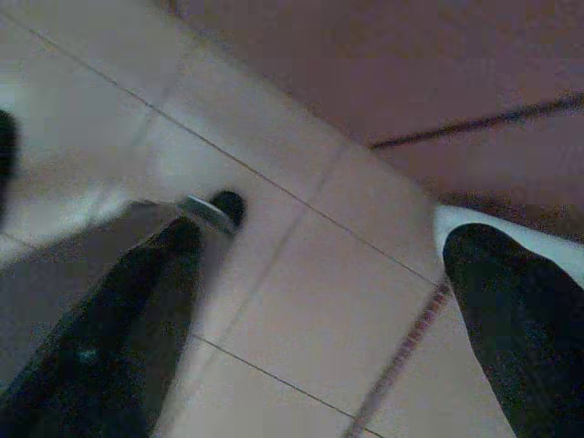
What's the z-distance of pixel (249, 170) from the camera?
About 591 millimeters from the camera.
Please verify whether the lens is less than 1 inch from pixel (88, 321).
nope
